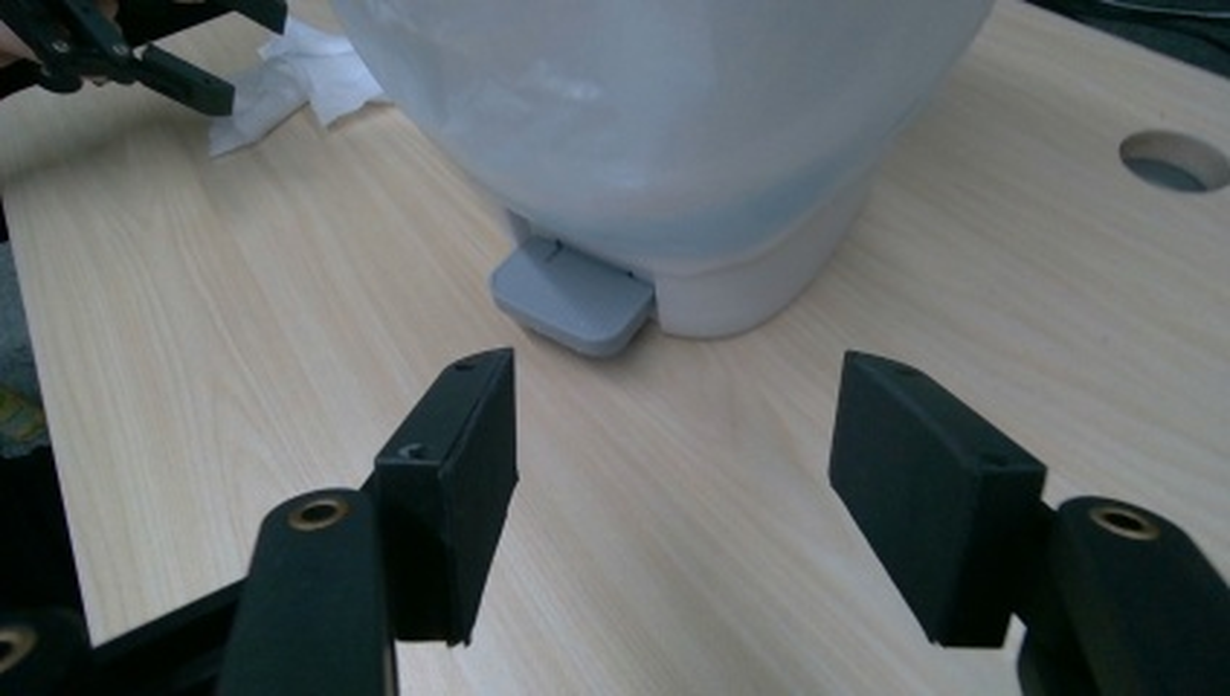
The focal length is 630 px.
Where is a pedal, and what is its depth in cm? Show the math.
Pixel: (572, 297)
Endpoints: (500, 267), (639, 328)
Apparent size = √((639 − 500)² + (328 − 267)²) = 152 px
True size ≈ 6.7 cm
Distance = focal length × true size / apparent size = 630 × 6.7 / 152 = 27.8 cm
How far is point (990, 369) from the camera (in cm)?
25.7
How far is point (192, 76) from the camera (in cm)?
32.2
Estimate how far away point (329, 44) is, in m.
0.425
